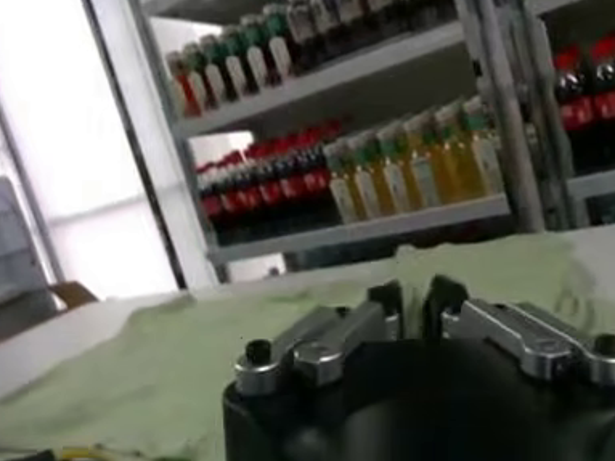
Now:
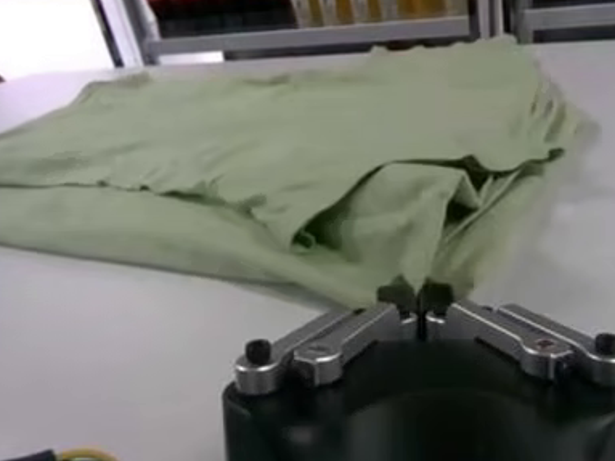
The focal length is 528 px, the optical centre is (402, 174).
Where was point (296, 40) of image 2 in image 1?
[344, 237]
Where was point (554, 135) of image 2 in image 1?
hidden
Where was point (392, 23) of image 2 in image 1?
[434, 209]
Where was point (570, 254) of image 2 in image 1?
out of view
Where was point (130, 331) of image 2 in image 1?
out of view
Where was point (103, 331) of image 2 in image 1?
out of view
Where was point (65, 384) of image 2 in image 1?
out of view
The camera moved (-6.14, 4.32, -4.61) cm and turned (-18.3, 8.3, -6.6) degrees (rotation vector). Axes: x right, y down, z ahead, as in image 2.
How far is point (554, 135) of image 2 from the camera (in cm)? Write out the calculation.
Match in image 1: hidden, so can't triangulate
Depth ≈ 34.6 cm
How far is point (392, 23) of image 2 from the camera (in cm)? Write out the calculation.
Match in image 1: (434, 209)
Lens distortion: small
With the camera's turn undone = (434, 209) rotated by (18.3, -8.3, 6.6) degrees = (362, 36)
Disparity in x = 362 - 392 = -30 px
Pixels from centre = 362 - 402 = -40 px
Depth = (focal length × move right - pixels from centre × move ahead) / disparity = (528 × (-6.14) - (-40) × (-4.61)) / (-30) = (-3241.92 - 184.4) / (-30) = -3426.32 / (-30) = 114.2 cm
